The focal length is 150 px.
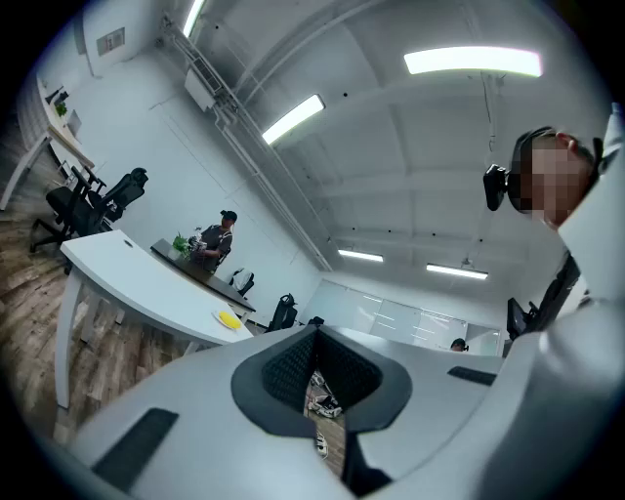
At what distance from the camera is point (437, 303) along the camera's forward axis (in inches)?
115.97

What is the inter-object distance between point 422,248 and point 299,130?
3883 mm

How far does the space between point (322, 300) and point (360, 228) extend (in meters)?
2.571

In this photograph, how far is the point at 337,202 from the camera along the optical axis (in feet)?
13.000

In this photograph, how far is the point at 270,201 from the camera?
343.7 centimetres

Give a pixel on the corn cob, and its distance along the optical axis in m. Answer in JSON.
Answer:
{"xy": [229, 317], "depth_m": 0.704}

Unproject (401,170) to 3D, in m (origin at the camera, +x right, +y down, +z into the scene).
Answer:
(1.601, -1.507, 2.294)

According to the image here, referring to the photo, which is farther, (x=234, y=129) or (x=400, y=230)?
(x=400, y=230)

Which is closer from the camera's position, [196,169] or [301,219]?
[196,169]

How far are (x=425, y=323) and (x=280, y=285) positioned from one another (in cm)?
398.5

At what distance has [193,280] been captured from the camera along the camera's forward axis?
1.062m

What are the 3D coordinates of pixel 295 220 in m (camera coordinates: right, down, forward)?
(-0.491, -0.798, 3.643)

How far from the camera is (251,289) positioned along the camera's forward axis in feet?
11.774

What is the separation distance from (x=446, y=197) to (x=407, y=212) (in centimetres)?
91.5

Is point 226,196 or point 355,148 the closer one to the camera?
point 355,148

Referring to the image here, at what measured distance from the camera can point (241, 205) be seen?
320.6cm

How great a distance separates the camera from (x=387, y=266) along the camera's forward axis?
4.304 m

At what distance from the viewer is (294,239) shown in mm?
4549
